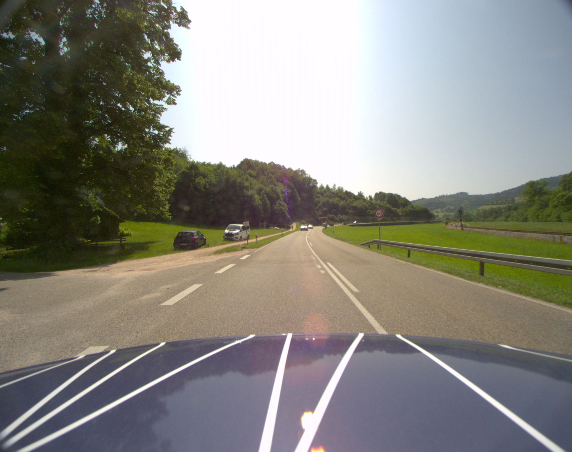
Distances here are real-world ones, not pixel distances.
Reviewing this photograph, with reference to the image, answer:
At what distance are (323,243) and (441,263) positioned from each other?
9889 millimetres

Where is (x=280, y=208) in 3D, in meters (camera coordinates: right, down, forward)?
(-1.84, -6.24, 73.72)

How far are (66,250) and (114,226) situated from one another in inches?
485

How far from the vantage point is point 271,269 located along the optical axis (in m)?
8.35

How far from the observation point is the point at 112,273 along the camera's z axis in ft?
28.6

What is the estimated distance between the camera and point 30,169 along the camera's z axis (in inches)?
492

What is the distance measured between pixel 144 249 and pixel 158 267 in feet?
25.3

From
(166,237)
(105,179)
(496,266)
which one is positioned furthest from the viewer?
(166,237)

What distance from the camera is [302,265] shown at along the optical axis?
9.08 m

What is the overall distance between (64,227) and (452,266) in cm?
2342

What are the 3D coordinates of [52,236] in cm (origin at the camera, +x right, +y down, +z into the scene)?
(-1480, 69, 1370)

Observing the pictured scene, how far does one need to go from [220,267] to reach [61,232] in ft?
43.0

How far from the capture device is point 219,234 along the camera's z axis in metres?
32.2

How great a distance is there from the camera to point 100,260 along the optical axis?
37.7ft

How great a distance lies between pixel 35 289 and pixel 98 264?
4.59 m

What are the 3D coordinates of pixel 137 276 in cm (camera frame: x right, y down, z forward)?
(-560, 192, 805)

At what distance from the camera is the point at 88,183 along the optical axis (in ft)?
51.0

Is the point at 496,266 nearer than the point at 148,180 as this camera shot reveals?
Yes

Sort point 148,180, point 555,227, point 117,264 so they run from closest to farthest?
point 117,264, point 148,180, point 555,227

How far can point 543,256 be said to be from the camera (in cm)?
1207

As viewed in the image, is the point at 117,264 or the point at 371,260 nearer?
the point at 371,260

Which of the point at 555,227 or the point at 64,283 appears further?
the point at 555,227

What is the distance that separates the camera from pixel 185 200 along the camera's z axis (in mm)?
56150
